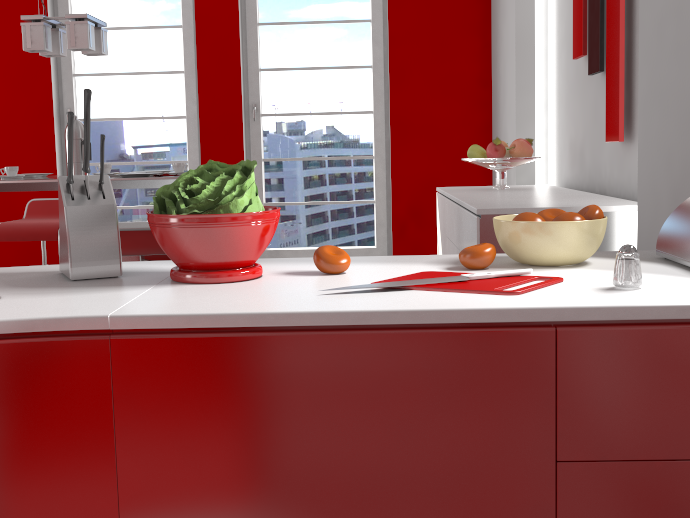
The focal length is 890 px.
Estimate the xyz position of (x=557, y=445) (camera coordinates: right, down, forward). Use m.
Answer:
(0.29, 0.25, 1.21)

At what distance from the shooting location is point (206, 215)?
4.62 feet

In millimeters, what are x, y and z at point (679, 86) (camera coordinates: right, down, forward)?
(904, -466, 2395)

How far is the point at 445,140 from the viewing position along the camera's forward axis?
236 inches

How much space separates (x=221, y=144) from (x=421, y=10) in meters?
1.62

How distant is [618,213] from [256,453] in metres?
2.18

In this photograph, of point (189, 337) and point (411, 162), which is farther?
point (411, 162)

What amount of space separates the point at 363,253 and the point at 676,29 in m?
3.94

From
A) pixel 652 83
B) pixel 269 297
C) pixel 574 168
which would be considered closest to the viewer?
pixel 269 297

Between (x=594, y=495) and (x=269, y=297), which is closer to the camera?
(x=594, y=495)

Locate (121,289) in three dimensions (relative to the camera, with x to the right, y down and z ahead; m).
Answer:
(-0.36, 0.05, 1.42)

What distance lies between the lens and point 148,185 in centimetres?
382

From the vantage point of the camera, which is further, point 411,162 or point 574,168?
point 411,162

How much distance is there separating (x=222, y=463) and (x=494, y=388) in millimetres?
385

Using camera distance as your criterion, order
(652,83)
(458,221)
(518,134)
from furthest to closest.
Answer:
(518,134)
(458,221)
(652,83)

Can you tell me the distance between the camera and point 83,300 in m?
1.32

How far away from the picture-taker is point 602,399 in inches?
47.0

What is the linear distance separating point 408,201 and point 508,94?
1122 millimetres

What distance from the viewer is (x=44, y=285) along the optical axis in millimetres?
1488

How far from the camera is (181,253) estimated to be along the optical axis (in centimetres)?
145

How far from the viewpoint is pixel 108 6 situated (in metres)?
6.07

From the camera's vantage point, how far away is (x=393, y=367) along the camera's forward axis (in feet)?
3.93

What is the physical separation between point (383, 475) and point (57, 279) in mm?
705
